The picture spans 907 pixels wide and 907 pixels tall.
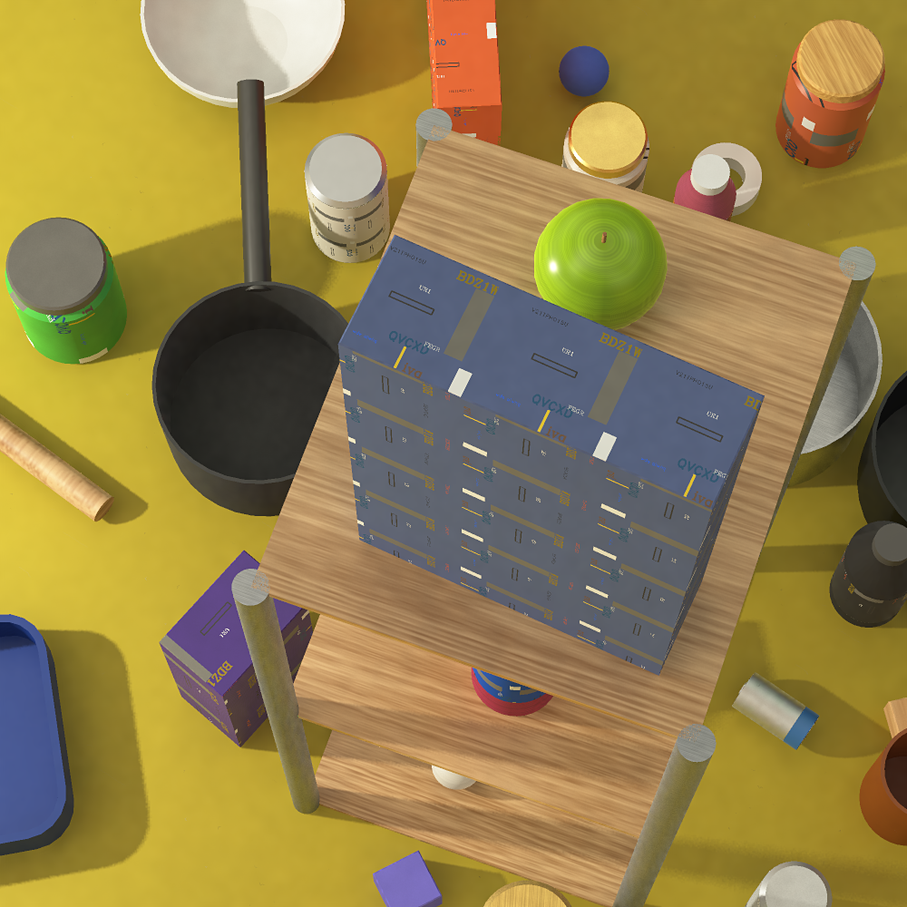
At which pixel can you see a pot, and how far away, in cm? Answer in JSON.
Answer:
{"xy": [247, 359], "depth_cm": 220.1}

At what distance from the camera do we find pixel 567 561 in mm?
1356

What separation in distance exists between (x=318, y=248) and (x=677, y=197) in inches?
12.13

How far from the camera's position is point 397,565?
149.8 cm

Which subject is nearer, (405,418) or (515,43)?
(405,418)

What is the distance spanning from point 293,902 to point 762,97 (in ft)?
2.594

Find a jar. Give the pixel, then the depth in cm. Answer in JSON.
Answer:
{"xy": [65, 290], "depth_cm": 209.5}

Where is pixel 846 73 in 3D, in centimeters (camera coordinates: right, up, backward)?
(31.5, 30.5, -213.7)

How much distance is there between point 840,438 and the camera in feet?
6.849

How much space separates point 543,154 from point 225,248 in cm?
28.2

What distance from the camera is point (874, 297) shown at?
222.4 centimetres

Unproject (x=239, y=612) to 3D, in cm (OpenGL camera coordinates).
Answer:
(-12.2, -9.1, -151.9)

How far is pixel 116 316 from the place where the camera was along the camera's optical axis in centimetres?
216.9

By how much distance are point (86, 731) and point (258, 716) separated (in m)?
0.142

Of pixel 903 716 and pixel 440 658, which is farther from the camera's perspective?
pixel 903 716

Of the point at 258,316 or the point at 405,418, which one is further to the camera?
the point at 258,316

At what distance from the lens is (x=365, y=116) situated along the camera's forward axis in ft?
7.465

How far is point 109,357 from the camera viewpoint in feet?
7.236

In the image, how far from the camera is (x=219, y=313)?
215.6 cm
